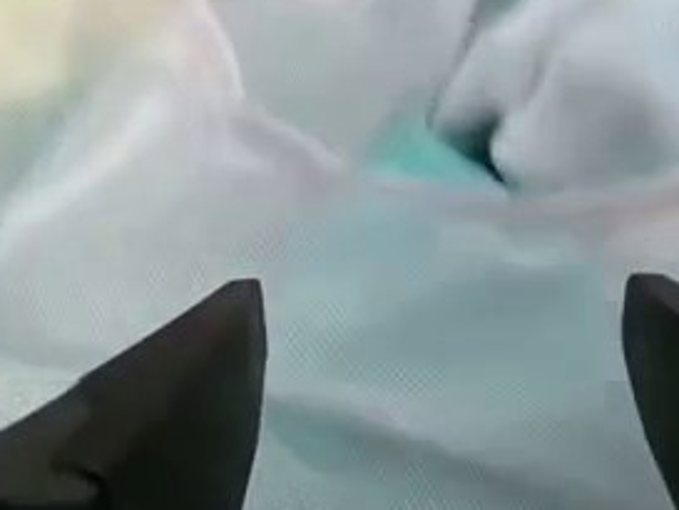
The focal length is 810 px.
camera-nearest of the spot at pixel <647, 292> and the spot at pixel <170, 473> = the spot at pixel <170, 473>
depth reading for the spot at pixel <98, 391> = 2.9 in
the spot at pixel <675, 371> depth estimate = 3.6 in
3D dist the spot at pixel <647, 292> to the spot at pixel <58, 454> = 2.7 in
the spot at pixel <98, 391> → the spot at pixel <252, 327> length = 1.0 in
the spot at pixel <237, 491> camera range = 3.7 in
